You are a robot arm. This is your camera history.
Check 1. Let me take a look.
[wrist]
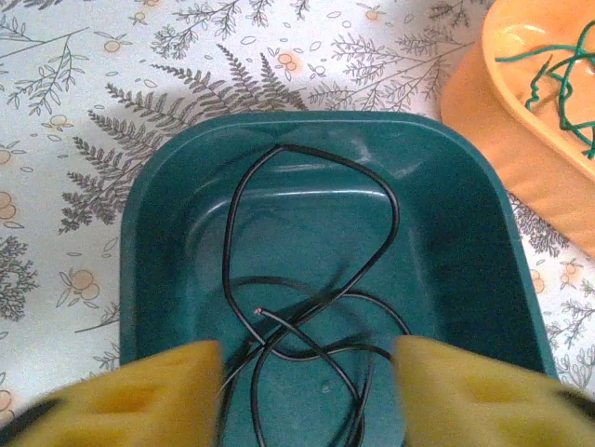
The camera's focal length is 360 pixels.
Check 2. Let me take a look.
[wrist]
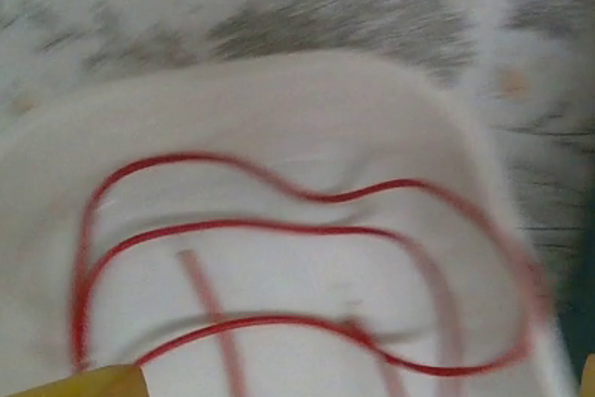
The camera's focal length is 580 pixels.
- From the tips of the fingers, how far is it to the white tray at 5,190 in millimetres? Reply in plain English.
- 172 mm away.
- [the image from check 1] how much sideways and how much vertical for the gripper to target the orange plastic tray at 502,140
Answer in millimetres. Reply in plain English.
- The move is 111 mm right and 26 mm up.
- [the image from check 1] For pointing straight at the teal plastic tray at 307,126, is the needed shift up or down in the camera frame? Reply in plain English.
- Direction: up.
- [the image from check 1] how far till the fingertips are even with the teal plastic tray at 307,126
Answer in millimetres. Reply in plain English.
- The teal plastic tray at 307,126 is 89 mm ahead.
